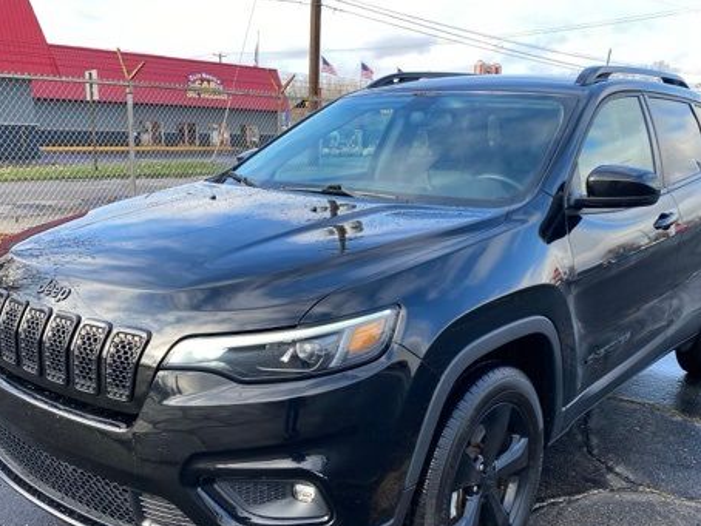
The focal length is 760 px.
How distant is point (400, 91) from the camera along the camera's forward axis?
3996 mm

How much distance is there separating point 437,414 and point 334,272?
53 centimetres

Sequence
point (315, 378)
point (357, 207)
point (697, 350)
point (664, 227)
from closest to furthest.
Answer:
point (315, 378) < point (357, 207) < point (664, 227) < point (697, 350)

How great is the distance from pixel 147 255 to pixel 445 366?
3.28 feet

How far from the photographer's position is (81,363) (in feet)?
7.23

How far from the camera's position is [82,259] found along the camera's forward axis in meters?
2.46

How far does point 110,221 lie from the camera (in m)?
2.96

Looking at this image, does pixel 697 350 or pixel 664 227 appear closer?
pixel 664 227

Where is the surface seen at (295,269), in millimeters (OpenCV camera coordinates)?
(-160, 19, 2233)

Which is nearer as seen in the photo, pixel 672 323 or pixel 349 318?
pixel 349 318

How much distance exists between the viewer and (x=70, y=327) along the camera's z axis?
2243 mm

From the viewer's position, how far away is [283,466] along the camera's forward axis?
6.68 feet

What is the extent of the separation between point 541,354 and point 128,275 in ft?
5.01

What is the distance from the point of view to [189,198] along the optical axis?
338 centimetres

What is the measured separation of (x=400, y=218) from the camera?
9.19 ft

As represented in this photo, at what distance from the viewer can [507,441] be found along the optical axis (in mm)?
2807

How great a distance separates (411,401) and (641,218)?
1.83 meters

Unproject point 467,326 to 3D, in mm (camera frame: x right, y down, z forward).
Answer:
(362, 197, 2369)

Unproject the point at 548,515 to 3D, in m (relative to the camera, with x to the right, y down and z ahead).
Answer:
(0.84, 1.07, 3.20)

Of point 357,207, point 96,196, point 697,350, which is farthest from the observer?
point 96,196

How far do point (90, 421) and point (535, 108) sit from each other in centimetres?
230

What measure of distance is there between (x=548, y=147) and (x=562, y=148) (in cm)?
6

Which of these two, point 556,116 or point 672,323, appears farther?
point 672,323
